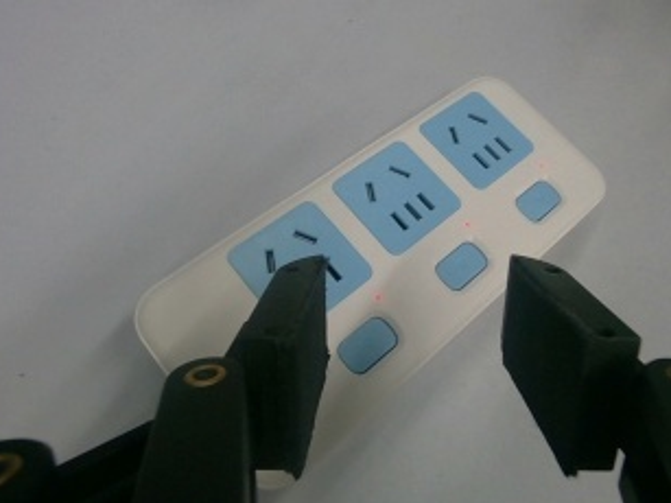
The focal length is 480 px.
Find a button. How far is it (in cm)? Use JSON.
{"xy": [366, 346], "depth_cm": 14.7}
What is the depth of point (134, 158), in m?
0.190
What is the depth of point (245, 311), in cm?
14.5
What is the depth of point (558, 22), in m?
0.256
